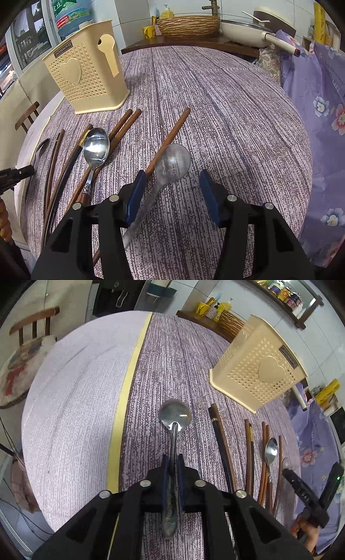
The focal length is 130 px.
The vector from the surface at (230, 356) to the surface at (192, 381) has a length of 80 millimeters.
The camera's distance to the surface at (87, 403) comes out to 121 millimeters.
From the camera's viewpoint, the farther of the surface at (106, 412) and the surface at (102, 469) is the surface at (106, 412).
Measured in 3D, the distance from the surface at (272, 434) to the surface at (213, 434) is 206 millimeters.
Weighing the surface at (272, 434) against the surface at (213, 434) for camera distance, the nearer is the surface at (213, 434).
Measured point to point, the surface at (102, 469) and the surface at (87, 403) are 73 millimeters apart.
